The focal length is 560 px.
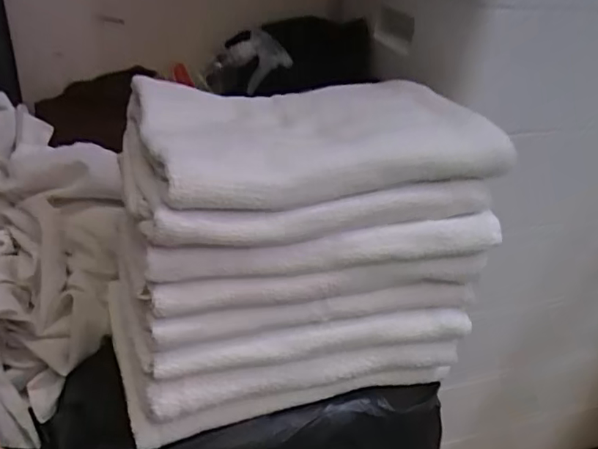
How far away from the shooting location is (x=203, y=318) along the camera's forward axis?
450mm

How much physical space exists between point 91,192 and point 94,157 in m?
0.046

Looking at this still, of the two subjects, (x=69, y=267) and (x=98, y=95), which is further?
(x=98, y=95)

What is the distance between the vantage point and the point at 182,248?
0.418 meters

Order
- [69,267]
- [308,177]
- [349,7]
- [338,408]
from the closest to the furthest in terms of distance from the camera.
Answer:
[308,177] < [338,408] < [69,267] < [349,7]

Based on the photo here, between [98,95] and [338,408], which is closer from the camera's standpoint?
[338,408]

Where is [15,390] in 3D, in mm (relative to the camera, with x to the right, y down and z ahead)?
(-305, 178, 597)

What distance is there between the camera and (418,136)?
495 mm

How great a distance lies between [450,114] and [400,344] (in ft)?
0.743

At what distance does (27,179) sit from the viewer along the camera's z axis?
680 mm

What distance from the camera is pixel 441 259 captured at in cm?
50.9

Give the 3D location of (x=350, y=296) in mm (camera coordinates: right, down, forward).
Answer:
(46, 64, 497)

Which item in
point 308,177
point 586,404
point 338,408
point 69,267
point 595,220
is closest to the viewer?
point 308,177

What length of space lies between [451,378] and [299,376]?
1.331 ft

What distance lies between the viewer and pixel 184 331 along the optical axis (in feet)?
1.471

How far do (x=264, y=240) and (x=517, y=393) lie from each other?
0.675 meters

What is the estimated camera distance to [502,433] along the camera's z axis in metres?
0.969

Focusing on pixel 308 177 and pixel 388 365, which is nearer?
pixel 308 177

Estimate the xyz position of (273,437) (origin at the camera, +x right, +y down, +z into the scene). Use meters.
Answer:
(-0.024, 0.202, 0.528)

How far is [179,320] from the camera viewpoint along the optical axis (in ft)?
1.453

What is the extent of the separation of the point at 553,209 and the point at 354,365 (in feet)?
1.331

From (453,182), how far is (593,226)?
1.220ft

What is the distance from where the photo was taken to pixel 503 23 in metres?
0.582
